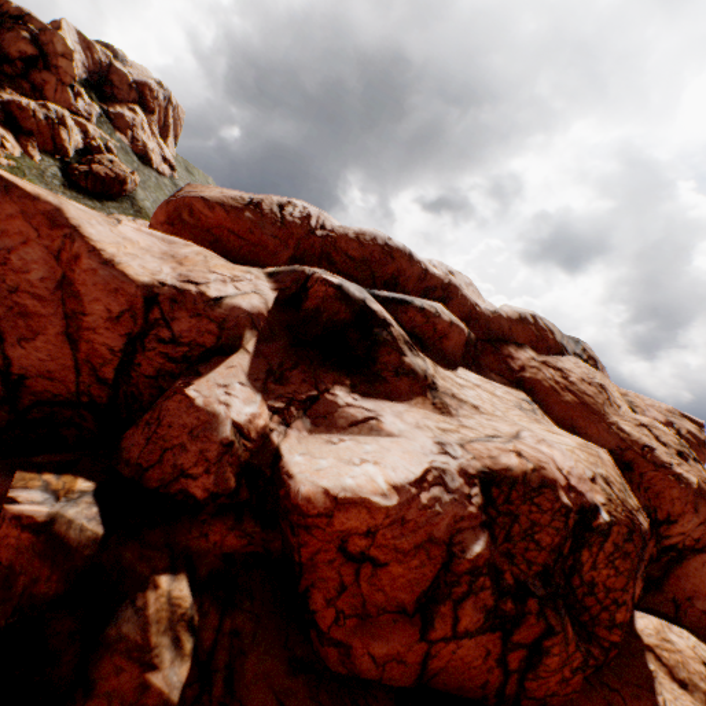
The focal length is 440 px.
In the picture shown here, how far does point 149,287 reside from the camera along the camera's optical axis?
19010 millimetres

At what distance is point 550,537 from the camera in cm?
1579

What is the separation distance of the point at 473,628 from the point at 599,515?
658 cm

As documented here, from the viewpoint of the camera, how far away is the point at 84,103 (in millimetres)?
65652

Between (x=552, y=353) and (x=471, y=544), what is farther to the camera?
(x=552, y=353)

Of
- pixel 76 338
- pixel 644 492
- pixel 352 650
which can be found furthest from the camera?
pixel 644 492

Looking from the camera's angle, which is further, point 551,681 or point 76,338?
point 76,338

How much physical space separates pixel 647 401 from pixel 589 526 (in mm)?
29673

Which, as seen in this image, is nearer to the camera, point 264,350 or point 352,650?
point 352,650

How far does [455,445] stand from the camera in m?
18.1

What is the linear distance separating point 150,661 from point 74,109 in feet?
254

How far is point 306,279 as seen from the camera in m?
23.4

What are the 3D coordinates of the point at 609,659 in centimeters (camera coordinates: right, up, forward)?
(1001, -1205, 1755)

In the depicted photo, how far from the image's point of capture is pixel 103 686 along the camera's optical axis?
10.8m

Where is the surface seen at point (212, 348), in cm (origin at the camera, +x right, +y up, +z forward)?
(-618, 20, 1896)

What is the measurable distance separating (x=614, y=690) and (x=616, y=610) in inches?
116

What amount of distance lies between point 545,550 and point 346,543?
722 cm

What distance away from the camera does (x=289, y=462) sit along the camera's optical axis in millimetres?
15704

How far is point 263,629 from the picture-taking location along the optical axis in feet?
44.6

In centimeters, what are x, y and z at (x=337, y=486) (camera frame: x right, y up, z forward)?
(-52, -428, 1397)

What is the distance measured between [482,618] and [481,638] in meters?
0.74

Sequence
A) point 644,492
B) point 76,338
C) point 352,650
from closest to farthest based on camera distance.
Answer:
point 352,650
point 76,338
point 644,492

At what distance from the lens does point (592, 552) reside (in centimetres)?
1691
